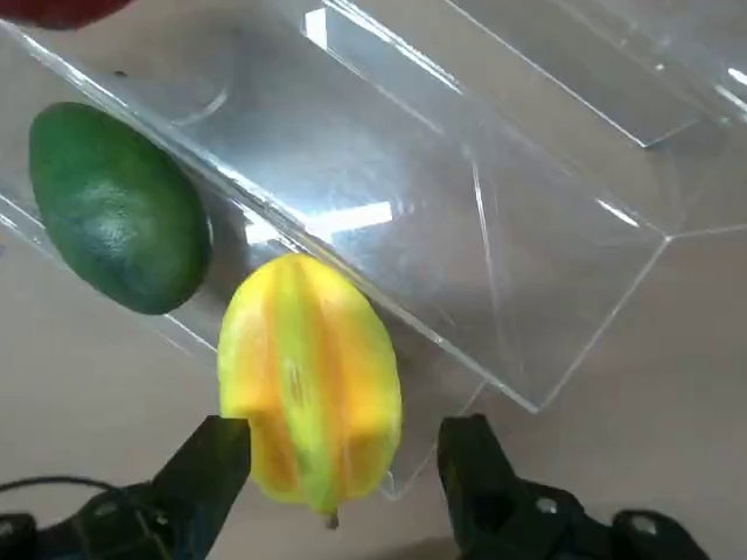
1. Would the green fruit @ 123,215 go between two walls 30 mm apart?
no
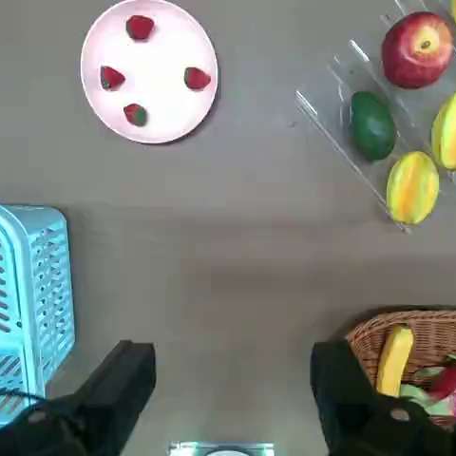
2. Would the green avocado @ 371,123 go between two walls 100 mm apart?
yes
